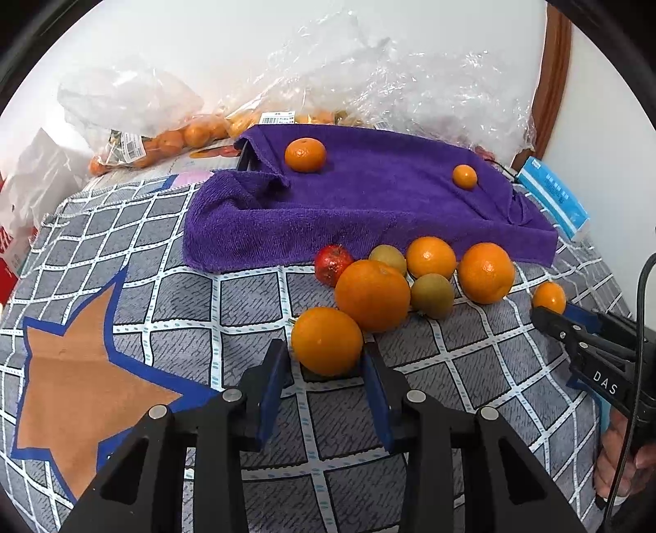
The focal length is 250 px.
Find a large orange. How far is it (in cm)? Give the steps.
Location: (372, 293)
Endpoints: (345, 269), (403, 320)
Span in the image = sqrt((403 - 345)**2 + (320 - 269)**2) = 77 px
True span ~ 4.0 cm
Depth = focal length * true span / span in the image = 250 * 4.0 / 77 = 13.0 cm
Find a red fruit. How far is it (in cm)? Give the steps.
Location: (331, 261)
Endpoints: (318, 279), (342, 247)
Span in the image = sqrt((342 - 318)**2 + (279 - 247)**2) = 40 px
True span ~ 2.4 cm
Depth = focal length * true span / span in the image = 250 * 2.4 / 40 = 15.0 cm
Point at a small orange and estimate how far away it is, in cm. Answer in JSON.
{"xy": [304, 154], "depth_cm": 22.1}
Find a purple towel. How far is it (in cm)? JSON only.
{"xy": [383, 187], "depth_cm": 23.6}
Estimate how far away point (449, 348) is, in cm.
13.2
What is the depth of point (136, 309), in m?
0.120
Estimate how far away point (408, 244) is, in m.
0.159
